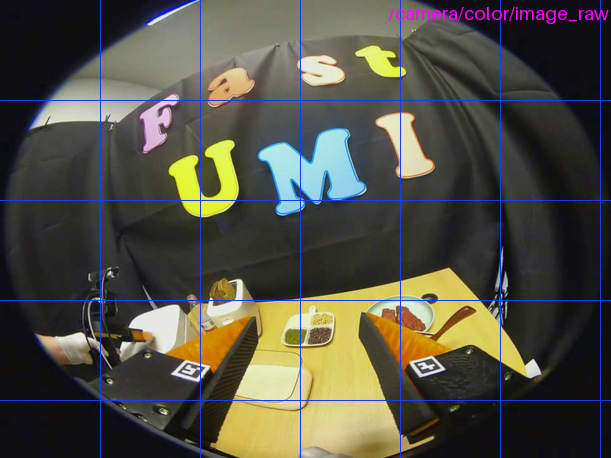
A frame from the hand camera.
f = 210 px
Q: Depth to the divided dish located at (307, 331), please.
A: 54.3 centimetres
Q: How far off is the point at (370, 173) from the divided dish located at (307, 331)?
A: 64.0 centimetres
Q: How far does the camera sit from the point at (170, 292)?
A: 87.2 centimetres
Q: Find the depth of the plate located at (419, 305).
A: 50.9 centimetres
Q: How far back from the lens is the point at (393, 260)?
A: 76.1 centimetres
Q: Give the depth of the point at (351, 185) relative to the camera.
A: 71.7 centimetres
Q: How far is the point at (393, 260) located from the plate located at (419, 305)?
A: 27.5 centimetres
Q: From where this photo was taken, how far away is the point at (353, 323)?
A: 54.9 centimetres
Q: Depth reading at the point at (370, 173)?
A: 70.1 centimetres
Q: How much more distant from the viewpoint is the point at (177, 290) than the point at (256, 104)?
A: 20.5 centimetres
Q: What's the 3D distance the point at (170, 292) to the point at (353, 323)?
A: 92.1 centimetres
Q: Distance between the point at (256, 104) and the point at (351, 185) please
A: 53.2 centimetres
